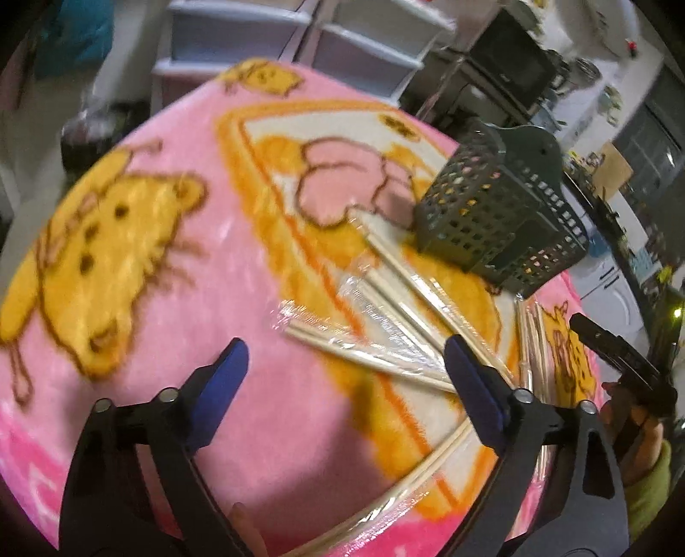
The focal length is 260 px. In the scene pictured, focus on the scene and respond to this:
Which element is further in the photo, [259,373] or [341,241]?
[341,241]

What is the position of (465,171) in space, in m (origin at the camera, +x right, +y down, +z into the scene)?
(0.103, -0.085, 0.192)

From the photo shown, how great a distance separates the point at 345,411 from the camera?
0.422 ft

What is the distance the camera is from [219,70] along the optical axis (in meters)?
0.41

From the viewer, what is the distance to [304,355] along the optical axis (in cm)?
13.9

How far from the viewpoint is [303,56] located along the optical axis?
0.51m

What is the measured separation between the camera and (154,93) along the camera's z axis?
413 mm

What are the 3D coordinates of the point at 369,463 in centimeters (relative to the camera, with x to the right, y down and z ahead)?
(1.5, 10.3, 11.5)

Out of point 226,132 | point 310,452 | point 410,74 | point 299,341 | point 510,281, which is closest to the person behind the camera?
point 310,452

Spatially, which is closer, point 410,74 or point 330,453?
point 330,453

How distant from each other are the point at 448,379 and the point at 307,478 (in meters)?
0.12

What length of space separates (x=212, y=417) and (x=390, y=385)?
0.11 m

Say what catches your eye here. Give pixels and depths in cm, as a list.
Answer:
- green basket [505, 223]: 19.3 cm
- pink blanket [257, 278]: 15.2 cm

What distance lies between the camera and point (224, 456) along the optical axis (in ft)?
0.30

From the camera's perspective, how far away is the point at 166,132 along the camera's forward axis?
190 mm

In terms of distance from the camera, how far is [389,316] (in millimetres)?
176

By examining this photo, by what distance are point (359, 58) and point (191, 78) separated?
42.6 centimetres

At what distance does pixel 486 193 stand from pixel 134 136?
321 millimetres
